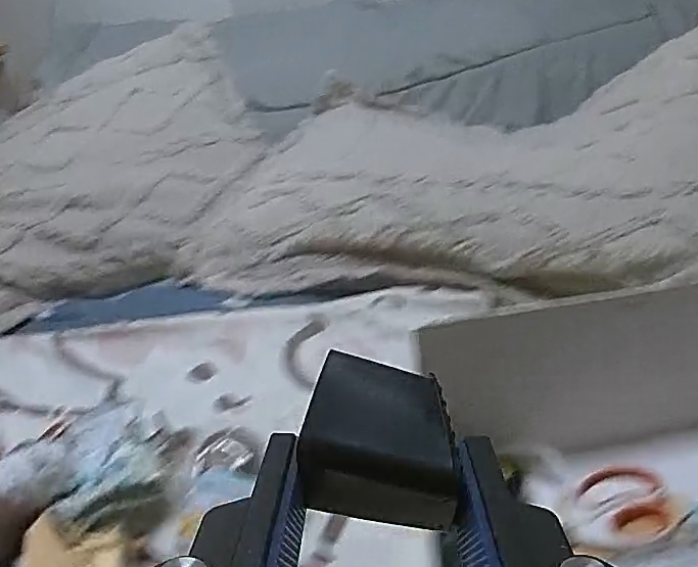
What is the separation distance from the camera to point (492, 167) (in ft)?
2.120

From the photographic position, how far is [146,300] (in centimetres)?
66.0

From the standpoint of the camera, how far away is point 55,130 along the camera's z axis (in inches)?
31.60

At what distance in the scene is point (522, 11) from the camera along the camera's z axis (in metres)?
0.891

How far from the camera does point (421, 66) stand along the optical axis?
0.904 meters

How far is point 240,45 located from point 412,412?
931 millimetres

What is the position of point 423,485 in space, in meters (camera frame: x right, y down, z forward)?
(0.013, 0.035, 0.105)

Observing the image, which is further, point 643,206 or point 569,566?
point 643,206

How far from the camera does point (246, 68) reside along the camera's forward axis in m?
0.921

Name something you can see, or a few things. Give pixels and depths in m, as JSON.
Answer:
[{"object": "box wall", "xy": [601, 358], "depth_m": 0.361}, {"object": "black block", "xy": [376, 450], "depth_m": 0.105}]

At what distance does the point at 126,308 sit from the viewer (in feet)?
2.141

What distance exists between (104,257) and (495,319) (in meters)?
0.538

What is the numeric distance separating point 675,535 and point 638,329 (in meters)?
0.127

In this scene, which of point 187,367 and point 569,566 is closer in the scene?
point 569,566

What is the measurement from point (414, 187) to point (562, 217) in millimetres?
167

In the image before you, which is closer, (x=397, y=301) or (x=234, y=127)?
(x=397, y=301)

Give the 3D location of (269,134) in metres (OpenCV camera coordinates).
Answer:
(-0.116, -0.216, 0.896)

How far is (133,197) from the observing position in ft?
2.518
